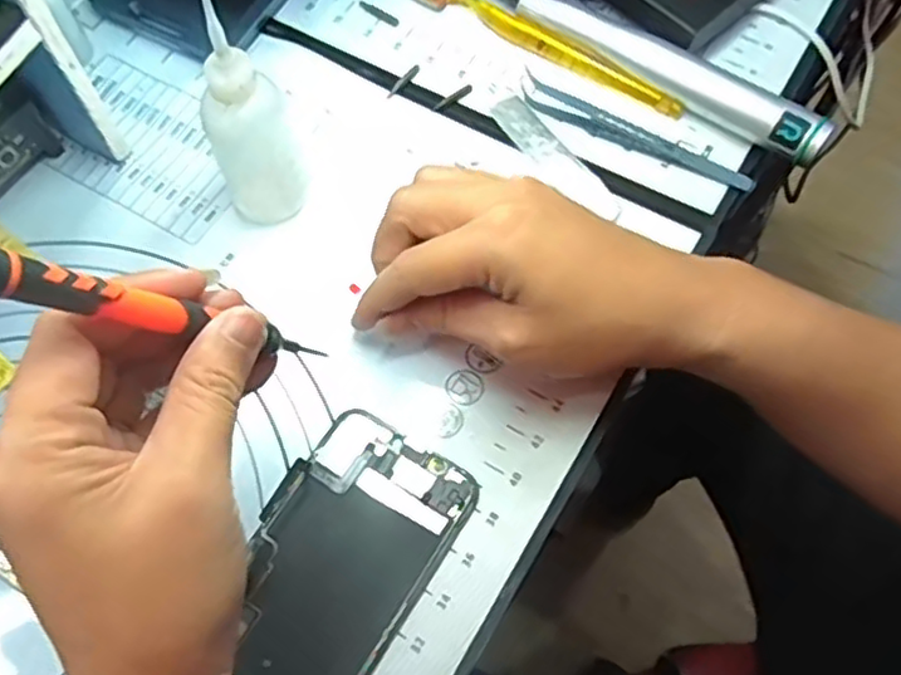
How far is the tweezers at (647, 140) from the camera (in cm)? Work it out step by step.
Edges: (526, 90), (751, 190)
Physical span across the line of sight ≈ 12.4 cm
Span in the image = sqrt((751 - 526)^2 + (190 - 90)^2) = 246 px
Focal length ≈ 770 px
Distance from the camera = focal length * physical span / span in the image = 770 * 12.4 / 246 = 38.8 cm
